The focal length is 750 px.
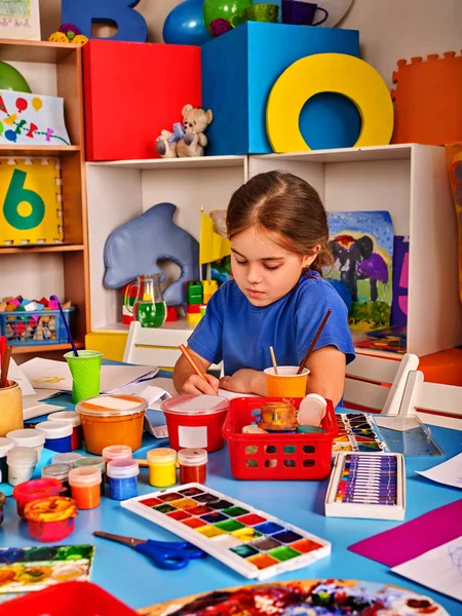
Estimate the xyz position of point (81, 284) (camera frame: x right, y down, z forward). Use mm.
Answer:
(-593, -92, 2965)

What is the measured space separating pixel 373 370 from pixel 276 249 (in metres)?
0.39

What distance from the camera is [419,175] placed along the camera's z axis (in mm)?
2242

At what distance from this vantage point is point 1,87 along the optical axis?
9.45 ft

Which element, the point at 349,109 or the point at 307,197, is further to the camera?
the point at 349,109

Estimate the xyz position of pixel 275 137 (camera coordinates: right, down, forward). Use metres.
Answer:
(0.15, -0.58, 2.54)

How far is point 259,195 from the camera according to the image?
1577 millimetres

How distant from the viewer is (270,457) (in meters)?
1.07

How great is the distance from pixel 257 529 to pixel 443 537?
0.22m

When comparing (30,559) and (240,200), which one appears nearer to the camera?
(30,559)

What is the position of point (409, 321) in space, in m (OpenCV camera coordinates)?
(0.55, 0.04, 2.29)

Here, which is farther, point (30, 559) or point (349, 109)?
point (349, 109)

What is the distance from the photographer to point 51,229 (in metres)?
3.06

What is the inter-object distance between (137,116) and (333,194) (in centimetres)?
81

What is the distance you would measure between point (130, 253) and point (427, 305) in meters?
1.23

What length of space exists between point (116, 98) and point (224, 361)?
4.80 ft

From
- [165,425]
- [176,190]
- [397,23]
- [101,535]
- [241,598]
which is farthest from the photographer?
[176,190]

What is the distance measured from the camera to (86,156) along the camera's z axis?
290cm

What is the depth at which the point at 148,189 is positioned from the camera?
3199 millimetres

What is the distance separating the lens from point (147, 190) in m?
3.20

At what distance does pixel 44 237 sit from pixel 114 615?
253cm

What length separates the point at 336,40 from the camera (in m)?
2.64

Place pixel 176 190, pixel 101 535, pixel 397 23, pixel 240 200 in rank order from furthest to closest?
1. pixel 176 190
2. pixel 397 23
3. pixel 240 200
4. pixel 101 535
